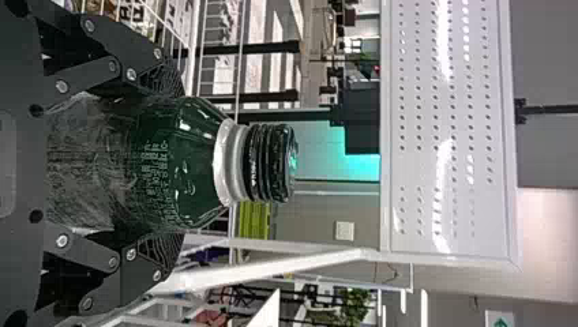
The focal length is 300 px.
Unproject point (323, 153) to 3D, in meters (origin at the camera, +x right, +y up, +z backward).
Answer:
(0.223, 0.066, -2.192)

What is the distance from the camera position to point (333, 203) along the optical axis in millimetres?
2100

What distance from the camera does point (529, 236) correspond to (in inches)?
72.09

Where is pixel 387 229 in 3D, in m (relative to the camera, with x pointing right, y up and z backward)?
(0.143, -0.102, -0.449)

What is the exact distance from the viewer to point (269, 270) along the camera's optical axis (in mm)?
318

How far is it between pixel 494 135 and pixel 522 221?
6.123 feet

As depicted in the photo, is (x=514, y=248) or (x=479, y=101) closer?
(x=514, y=248)

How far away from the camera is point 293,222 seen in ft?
6.997

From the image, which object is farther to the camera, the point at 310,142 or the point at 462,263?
the point at 310,142

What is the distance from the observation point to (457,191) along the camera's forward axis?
0.439 metres

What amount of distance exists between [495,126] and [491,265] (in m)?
0.204

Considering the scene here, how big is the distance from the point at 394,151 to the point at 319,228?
1.699 m

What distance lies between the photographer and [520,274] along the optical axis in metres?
1.810

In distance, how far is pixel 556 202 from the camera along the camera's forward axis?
183.5 centimetres

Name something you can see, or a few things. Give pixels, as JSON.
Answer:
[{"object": "bottle", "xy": [173, 164]}]

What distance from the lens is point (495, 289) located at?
1.823 m

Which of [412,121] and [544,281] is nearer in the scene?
[412,121]

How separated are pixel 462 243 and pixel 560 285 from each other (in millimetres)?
2005
